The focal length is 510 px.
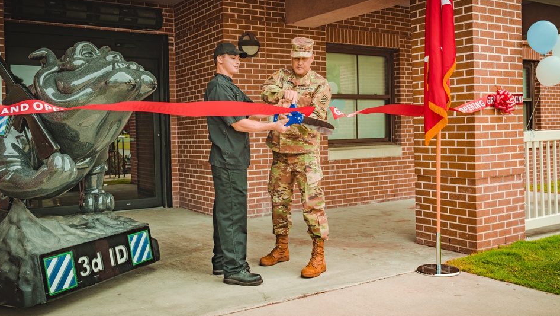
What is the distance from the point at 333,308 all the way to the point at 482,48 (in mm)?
3068

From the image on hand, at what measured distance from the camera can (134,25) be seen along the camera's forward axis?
7.89 metres

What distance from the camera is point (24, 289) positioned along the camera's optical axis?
131 inches

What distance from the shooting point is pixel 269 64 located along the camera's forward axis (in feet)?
25.0

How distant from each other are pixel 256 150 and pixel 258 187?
1.73 feet

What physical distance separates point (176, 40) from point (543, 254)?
628 cm

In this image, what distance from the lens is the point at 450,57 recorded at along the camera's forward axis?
438cm

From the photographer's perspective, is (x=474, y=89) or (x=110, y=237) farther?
(x=474, y=89)

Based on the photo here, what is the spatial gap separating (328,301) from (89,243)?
5.97 feet

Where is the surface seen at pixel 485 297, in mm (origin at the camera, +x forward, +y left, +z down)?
(3757, -1512, 1030)

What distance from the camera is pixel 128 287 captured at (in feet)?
13.6

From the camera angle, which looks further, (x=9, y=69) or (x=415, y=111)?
(x=415, y=111)

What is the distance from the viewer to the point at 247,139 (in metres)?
4.21

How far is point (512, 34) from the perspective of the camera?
211 inches

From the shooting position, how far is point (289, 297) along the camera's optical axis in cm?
378

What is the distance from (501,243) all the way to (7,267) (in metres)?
4.49

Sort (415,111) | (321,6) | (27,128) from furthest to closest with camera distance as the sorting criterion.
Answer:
(321,6) > (415,111) > (27,128)

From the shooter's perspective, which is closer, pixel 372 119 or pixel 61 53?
pixel 61 53

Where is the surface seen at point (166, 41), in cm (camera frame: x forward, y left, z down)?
(846, 189, -193)

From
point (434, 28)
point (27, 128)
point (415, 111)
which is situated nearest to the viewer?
point (27, 128)

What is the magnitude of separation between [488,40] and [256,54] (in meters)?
3.42

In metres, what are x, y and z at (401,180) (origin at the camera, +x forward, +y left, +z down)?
(9.18, -2.18, 0.41)

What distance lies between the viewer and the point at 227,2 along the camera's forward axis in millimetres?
7286
